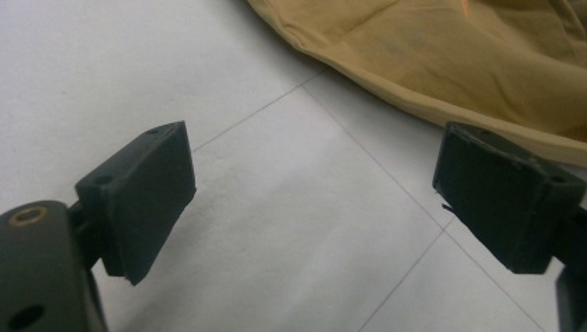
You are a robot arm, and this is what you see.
In this image, is the spot at pixel (431, 121) over 0.07 metres away from the camera? True or false?
=> True
Tell me: the spot at pixel (285, 278) or the spot at pixel (486, 192), which is nearer the camera?
=> The spot at pixel (486, 192) is nearer.
Estimate depth: the spot at pixel (382, 86). (in m)
=> Roughly 0.133 metres.
how about the spot at pixel (262, 174), is it farther than 0.3 metres from the camera
True or false?
=> False
Depth reading at the spot at pixel (43, 127)? (in m)
=> Close to 0.115 metres.
Camera distance of the spot at pixel (370, 165)? (in m)
=> 0.133 metres or so.
Checking: how far is the spot at pixel (486, 192) from the spot at pixel (262, 174)? (in m)
=> Roughly 0.078 metres in a straight line.
